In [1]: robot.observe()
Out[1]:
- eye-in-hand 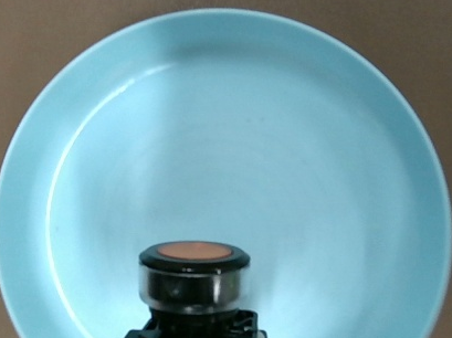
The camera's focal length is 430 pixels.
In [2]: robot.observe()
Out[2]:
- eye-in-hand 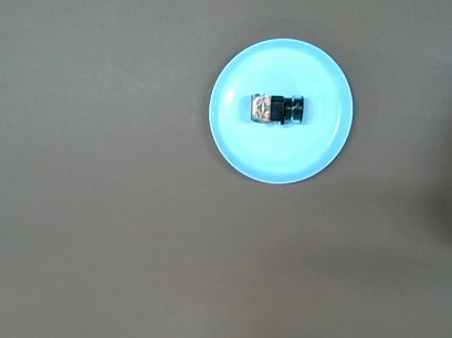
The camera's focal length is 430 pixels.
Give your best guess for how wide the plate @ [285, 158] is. approx. 7.3 inches
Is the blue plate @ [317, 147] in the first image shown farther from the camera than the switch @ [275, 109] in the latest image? no
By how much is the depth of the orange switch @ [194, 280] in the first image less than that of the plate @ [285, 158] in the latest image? 17.9 inches
